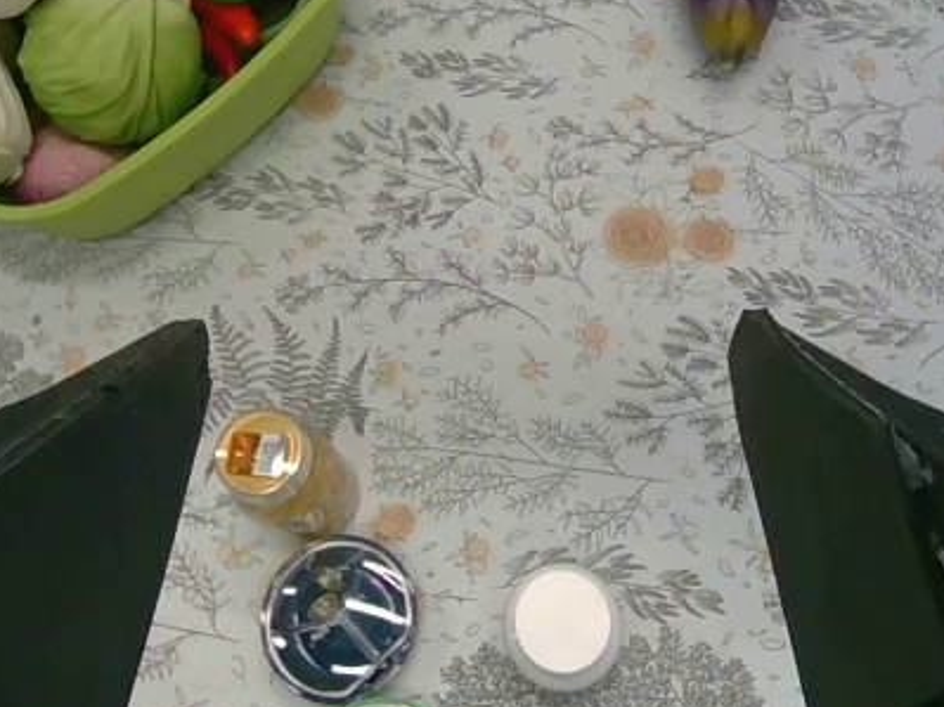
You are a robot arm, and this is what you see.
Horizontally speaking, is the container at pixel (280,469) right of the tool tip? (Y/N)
N.
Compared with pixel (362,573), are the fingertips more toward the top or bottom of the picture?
Top.
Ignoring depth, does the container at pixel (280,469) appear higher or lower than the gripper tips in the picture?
Lower.
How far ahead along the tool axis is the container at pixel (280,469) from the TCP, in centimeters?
9.2 cm.
